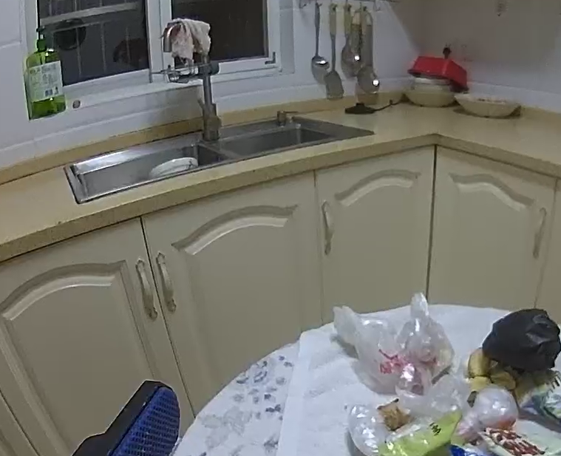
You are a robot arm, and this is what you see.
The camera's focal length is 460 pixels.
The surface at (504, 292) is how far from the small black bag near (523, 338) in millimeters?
822 mm.
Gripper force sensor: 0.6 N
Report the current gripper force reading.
The gripper force reading is 0.6 N.
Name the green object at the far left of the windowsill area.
It is a green pump bottle.
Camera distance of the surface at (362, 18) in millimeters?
1569 mm.
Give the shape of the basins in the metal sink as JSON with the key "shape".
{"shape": "rectangular"}
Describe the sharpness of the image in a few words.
Slightly soft and grainy
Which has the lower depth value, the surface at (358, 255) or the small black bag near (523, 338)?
The small black bag near (523, 338).
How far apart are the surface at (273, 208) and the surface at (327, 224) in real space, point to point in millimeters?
156 mm.
